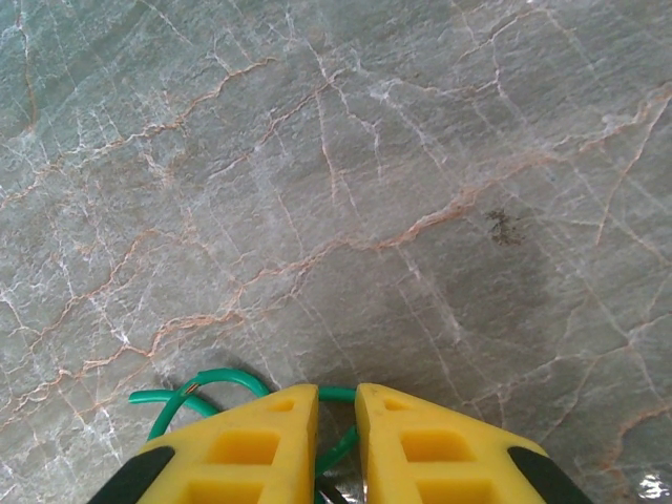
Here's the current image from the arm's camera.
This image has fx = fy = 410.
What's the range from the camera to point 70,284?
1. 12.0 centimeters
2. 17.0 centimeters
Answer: 1
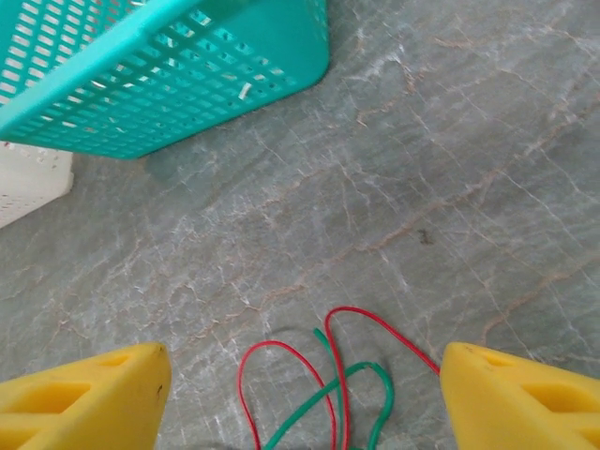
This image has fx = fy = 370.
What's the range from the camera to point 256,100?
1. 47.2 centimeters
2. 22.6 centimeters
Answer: 2
